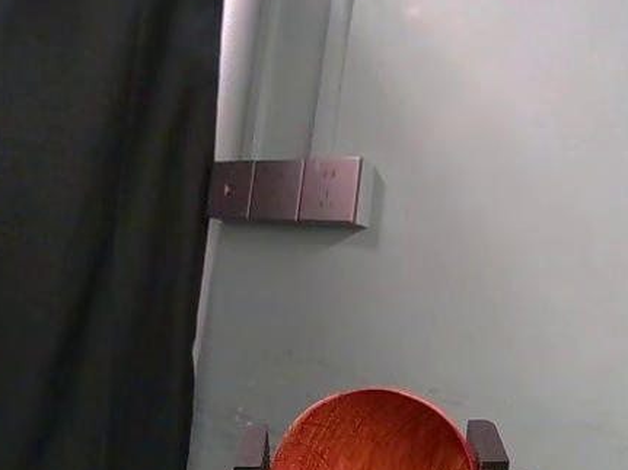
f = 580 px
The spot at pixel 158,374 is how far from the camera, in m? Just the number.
0.844
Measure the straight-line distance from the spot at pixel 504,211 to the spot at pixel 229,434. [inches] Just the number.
19.8
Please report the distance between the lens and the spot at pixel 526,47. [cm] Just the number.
66.0
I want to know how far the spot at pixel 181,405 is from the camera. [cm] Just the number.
85.3
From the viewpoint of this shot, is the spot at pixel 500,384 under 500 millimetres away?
no
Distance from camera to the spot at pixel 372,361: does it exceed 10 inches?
yes
